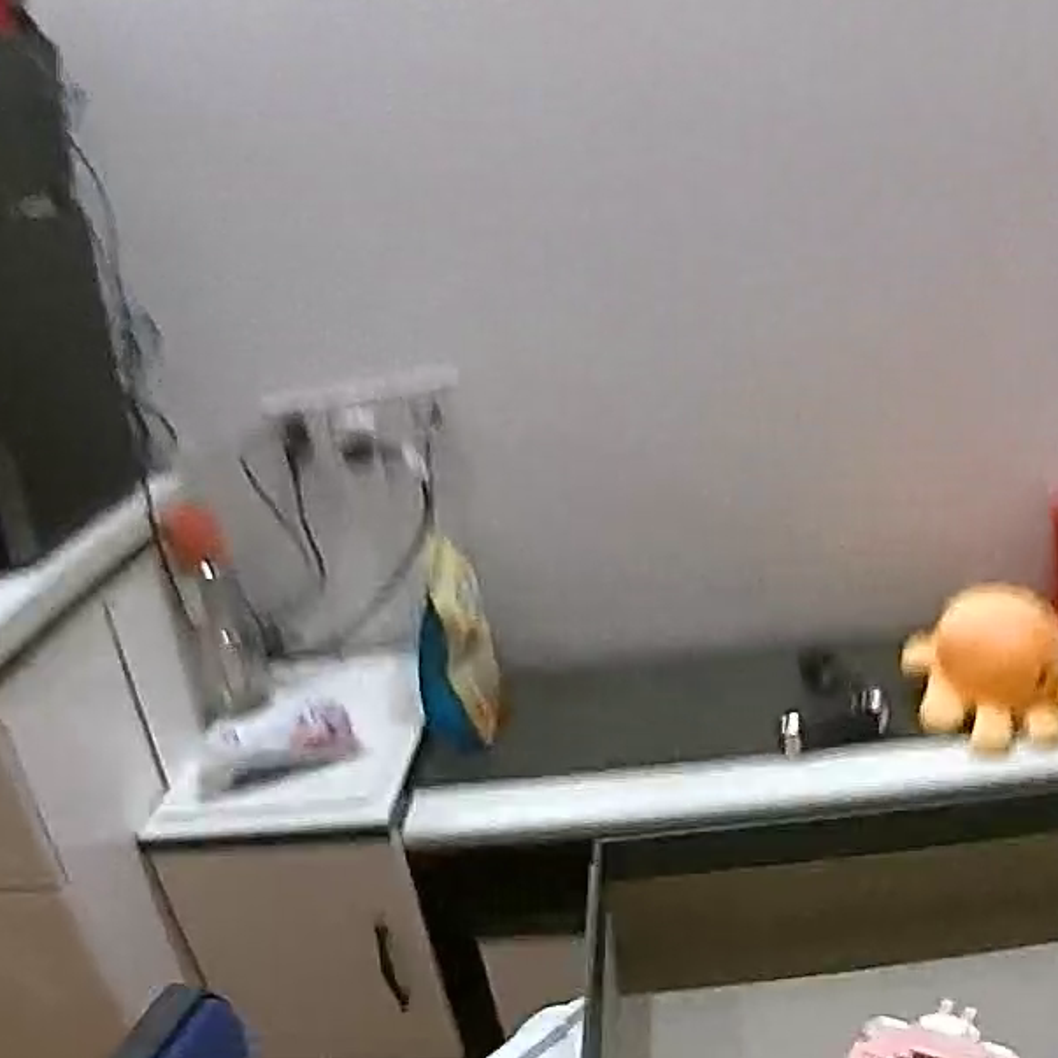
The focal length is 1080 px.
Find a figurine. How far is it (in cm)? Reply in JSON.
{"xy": [988, 662], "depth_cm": 109.3}
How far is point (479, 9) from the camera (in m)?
1.043
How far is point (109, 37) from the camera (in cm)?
101.4
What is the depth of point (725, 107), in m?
1.107
